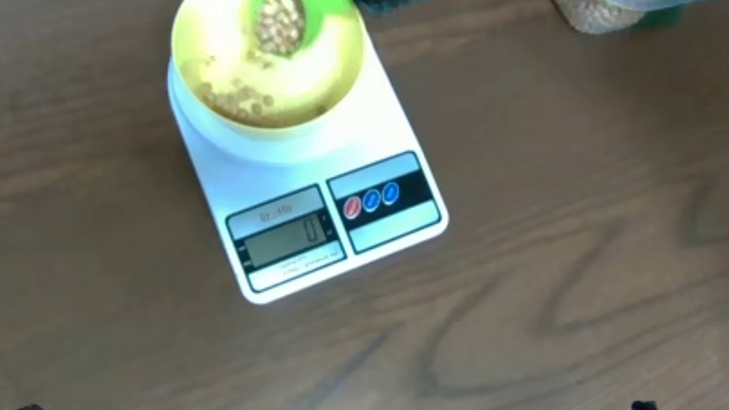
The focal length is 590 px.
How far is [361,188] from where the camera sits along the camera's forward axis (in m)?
0.406

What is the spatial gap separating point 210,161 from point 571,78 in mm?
292

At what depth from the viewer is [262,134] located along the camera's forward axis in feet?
1.136

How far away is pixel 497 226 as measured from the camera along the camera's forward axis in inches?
17.01

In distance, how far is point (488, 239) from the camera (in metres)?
0.428

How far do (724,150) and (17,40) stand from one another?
551 mm

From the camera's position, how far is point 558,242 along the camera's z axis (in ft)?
1.425

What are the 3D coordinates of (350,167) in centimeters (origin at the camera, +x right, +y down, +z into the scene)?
(-1.0, -2.6, 40.8)

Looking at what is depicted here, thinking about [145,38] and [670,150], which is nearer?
[145,38]

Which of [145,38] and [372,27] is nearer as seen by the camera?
[145,38]

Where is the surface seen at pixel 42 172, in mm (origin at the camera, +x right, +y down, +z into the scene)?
(-223, -22, 399)

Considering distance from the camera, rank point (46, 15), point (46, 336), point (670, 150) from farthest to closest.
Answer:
point (670, 150)
point (46, 15)
point (46, 336)

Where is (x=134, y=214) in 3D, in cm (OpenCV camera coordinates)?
(-15.8, 0.6, 39.9)

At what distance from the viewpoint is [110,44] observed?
437 mm

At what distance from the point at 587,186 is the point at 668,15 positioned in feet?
0.565

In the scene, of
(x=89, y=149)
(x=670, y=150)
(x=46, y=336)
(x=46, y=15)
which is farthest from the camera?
(x=670, y=150)

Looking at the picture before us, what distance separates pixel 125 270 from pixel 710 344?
1.369ft

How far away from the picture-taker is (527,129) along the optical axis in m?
0.461

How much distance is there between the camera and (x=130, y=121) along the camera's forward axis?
1.376ft

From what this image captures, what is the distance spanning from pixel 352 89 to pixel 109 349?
227 millimetres

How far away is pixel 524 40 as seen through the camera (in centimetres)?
48.7

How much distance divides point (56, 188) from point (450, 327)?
287 mm

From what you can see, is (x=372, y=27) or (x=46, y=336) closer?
(x=46, y=336)
